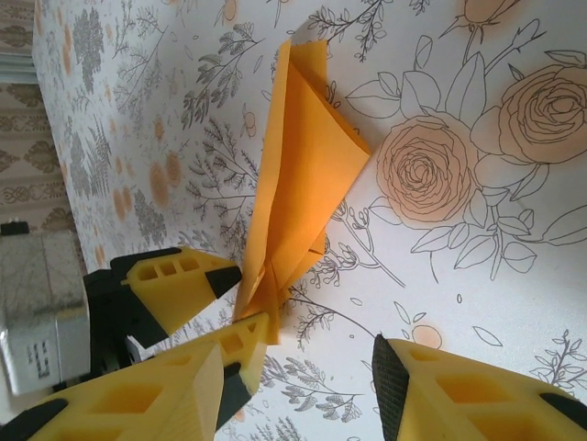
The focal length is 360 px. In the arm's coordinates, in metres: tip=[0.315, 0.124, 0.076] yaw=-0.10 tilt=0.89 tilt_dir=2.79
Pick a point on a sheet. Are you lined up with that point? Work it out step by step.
Sheet: at (455, 253)
Spot straight below the gripper: (432, 286)
Gap right in the picture ~ 0.008 m
Gap up in the picture ~ 0.015 m
Picture right, in the arm's axes = (cos(yaw), sin(yaw)) = (cos(-0.10), sin(-0.10)) = (0.995, -0.100)
Picture up, in the arm's axes = (-sin(yaw), cos(yaw)) = (0.100, 0.995)
Move = gap right * picture right + gap up * picture up = 0.008 * (0.995, -0.100) + 0.015 * (0.100, 0.995) = (0.009, 0.014) m
Target = tip + move = (0.315, 0.124) + (0.009, 0.014) = (0.324, 0.138) m
Length of the move = sqrt(0.009**2 + 0.014**2) = 0.017 m
Lined up (within 0.02 m)? 0.017 < 0.02, so yes
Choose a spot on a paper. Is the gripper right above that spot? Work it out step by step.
Paper: at (315, 155)
Spot straight below the gripper: (432, 286)
Gap right in the picture ~ -0.055 m
Gap up in the picture ~ 0.047 m
Picture right, in the arm's axes = (cos(yaw), sin(yaw)) = (cos(-0.10), sin(-0.10)) = (0.995, -0.100)
Picture up, in the arm's axes = (-sin(yaw), cos(yaw)) = (0.100, 0.995)
Move = gap right * picture right + gap up * picture up = -0.055 * (0.995, -0.100) + 0.047 * (0.100, 0.995) = (-0.050, 0.052) m
Target = tip + move = (0.315, 0.124) + (-0.050, 0.052) = (0.265, 0.176) m
Length of the move = sqrt((-0.050)**2 + 0.052**2) = 0.072 m
Lined up (within 0.02 m)? 0.072 >= 0.02, so no
